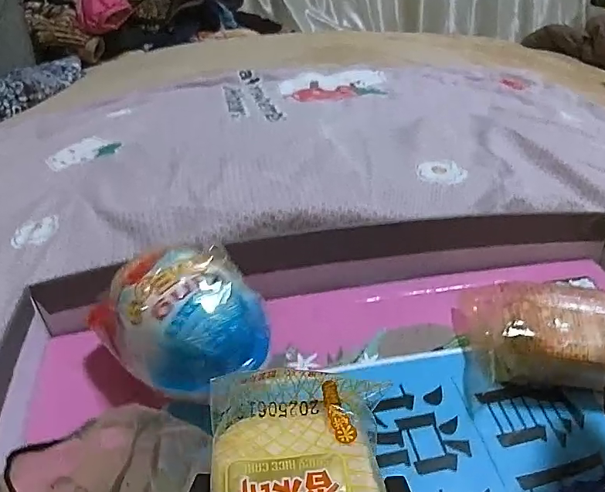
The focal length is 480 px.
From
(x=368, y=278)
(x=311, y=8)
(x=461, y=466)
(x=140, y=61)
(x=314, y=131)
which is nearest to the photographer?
(x=461, y=466)

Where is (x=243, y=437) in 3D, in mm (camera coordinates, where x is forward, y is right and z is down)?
(103, -14, 44)

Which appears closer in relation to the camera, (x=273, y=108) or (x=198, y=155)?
(x=198, y=155)

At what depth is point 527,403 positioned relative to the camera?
0.157 meters

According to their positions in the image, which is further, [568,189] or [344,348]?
[568,189]

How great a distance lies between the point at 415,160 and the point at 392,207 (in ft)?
0.260

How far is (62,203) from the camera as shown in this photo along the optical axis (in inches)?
12.27

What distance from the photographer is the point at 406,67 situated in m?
0.679

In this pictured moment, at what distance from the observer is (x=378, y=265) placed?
21.8cm

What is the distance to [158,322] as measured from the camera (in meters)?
0.143

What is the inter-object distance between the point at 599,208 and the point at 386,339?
204mm

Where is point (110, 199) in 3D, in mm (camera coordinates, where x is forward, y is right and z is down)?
(307, -129, -37)

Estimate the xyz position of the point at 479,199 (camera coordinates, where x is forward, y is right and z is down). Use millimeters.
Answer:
(280, 107, -32)

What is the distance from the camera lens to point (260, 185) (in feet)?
0.985

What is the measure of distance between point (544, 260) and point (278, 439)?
18.7cm

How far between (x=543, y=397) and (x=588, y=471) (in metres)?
0.035

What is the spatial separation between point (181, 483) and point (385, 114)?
39.0 cm

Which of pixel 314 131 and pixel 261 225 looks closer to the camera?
pixel 261 225

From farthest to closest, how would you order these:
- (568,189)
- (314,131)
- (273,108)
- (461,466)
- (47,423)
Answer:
(273,108) → (314,131) → (568,189) → (47,423) → (461,466)

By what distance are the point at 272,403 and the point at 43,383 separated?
4.71 inches

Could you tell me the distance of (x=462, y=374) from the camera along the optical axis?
17.1 centimetres

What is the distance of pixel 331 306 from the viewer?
20.7 centimetres

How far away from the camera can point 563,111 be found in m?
0.490
